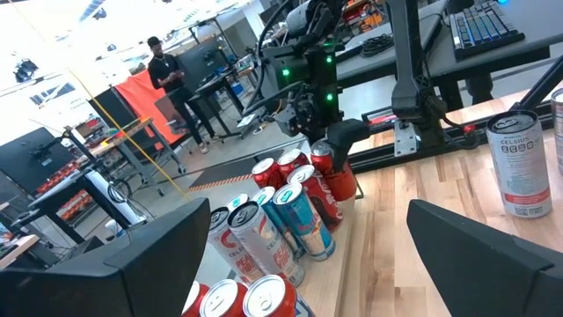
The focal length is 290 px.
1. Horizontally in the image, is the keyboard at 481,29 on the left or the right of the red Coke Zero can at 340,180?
right
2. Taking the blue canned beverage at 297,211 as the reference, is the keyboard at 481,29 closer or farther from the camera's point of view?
farther
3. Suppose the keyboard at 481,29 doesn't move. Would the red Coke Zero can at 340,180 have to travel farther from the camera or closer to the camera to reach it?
farther
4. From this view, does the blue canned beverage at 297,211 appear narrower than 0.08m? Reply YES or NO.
YES
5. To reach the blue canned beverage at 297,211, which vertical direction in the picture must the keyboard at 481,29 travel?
down
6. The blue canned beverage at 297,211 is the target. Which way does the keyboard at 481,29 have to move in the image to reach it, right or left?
left
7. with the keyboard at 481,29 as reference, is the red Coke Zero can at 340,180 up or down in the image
down
